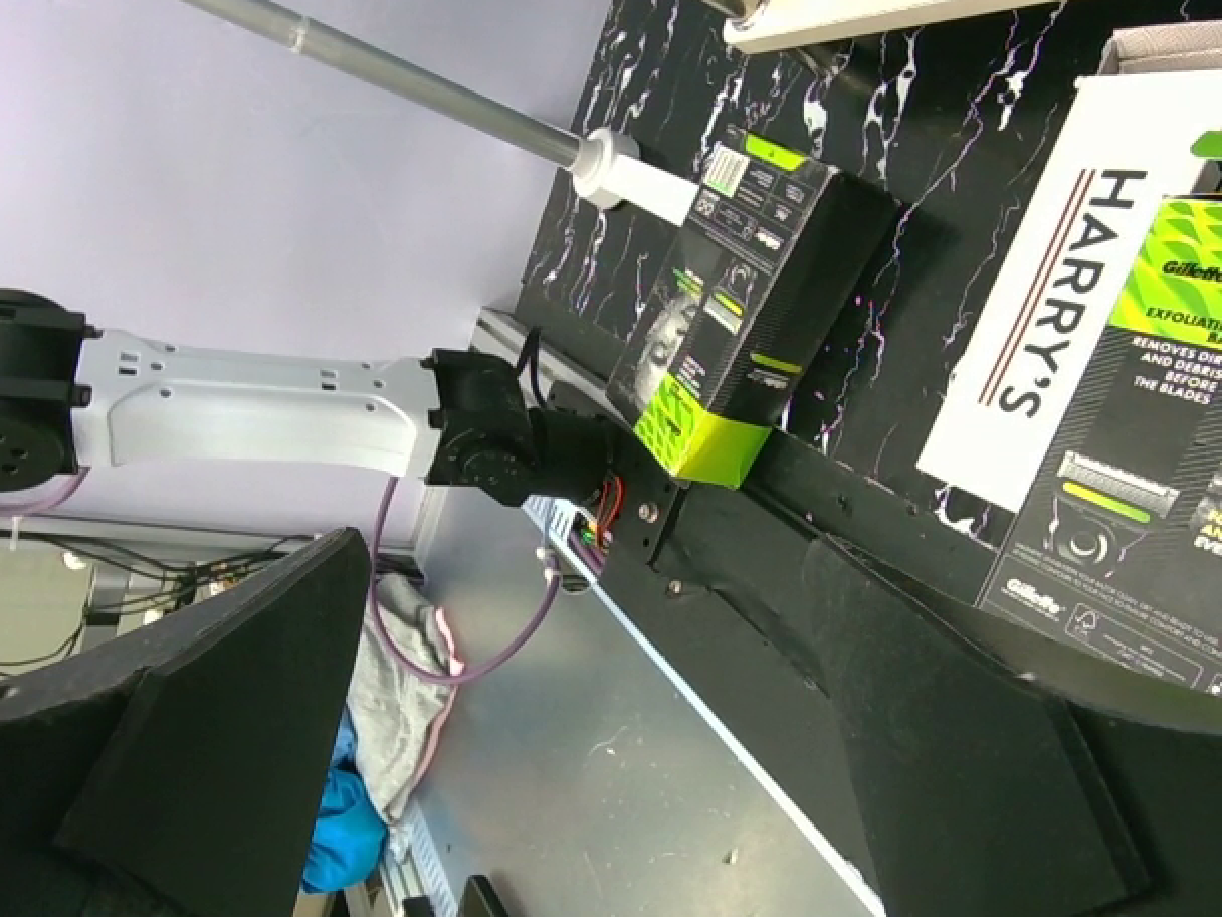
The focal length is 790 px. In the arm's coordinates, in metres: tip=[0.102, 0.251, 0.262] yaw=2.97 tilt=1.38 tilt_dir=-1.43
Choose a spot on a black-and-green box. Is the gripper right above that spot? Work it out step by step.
Black-and-green box: at (772, 248)
Going straight down, the gripper lands at: (1100, 620)
Error right in the image ≈ -0.115 m
Error up in the image ≈ 0.199 m
Image right, in the arm's axes = (cos(yaw), sin(yaw)) = (cos(2.97), sin(2.97)) = (-0.985, 0.171)
Image up, in the arm's axes = (-sin(yaw), cos(yaw)) = (-0.171, -0.985)
Move = error right × image right + error up × image up = -0.115 × (-0.985, 0.171) + 0.199 × (-0.171, -0.985) = (0.079, -0.216) m
Target = tip + move = (0.102, 0.251) + (0.079, -0.216) = (0.181, 0.035) m
Distance to move = √(0.079² + (-0.216)²) = 0.230 m
Lined up (within 0.02 m)? 0.230 ≥ 0.02, so no
